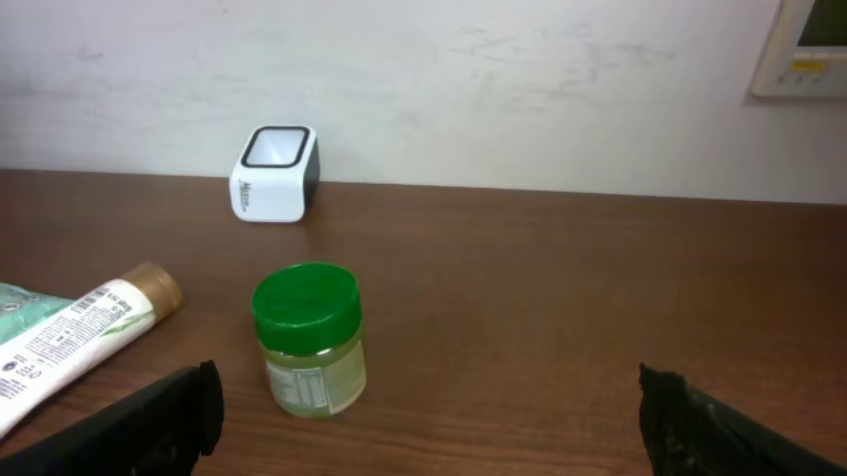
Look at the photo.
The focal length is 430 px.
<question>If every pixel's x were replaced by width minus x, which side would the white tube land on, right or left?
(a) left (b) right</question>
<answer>b</answer>
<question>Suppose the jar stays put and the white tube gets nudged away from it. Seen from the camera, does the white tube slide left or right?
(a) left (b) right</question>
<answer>a</answer>
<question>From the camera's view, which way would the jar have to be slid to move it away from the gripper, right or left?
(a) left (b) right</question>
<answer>a</answer>
